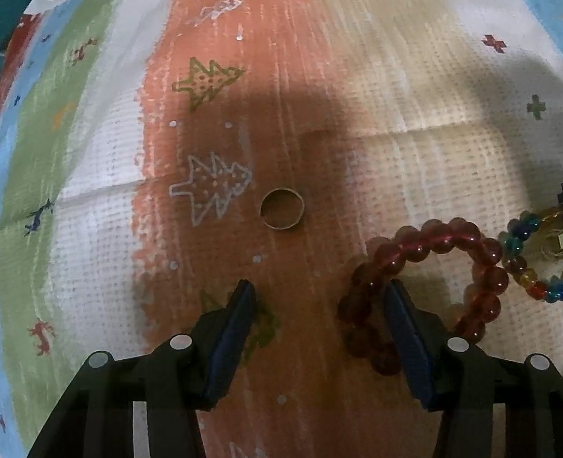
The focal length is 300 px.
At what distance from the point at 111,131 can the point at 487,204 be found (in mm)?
211

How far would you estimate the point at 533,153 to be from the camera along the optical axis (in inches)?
4.38

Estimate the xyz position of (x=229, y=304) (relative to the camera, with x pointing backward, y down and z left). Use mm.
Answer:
(-99, 26, 19)

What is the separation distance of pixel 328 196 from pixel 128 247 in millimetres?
99

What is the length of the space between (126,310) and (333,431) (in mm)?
107

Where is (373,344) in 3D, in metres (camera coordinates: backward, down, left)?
(-0.106, 0.046, -0.035)

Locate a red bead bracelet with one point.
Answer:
[429, 282]

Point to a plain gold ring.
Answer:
[281, 208]

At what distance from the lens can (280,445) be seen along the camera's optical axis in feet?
0.324

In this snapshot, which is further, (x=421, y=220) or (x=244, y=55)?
(x=244, y=55)

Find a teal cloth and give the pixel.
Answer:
[3, 5]

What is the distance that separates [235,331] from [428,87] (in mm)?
149

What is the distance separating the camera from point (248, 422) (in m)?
0.103

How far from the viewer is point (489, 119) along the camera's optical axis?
0.394 ft

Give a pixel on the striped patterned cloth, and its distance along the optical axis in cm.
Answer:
[362, 42], 14.3 cm

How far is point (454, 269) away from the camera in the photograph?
4.33 inches

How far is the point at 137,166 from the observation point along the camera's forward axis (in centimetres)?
14.2

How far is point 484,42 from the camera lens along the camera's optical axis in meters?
0.130

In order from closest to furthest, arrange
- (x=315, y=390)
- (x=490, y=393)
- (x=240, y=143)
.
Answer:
1. (x=490, y=393)
2. (x=315, y=390)
3. (x=240, y=143)

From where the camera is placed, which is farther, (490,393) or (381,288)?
(381,288)

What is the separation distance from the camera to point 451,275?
0.361 feet

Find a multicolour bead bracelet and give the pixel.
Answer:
[543,257]
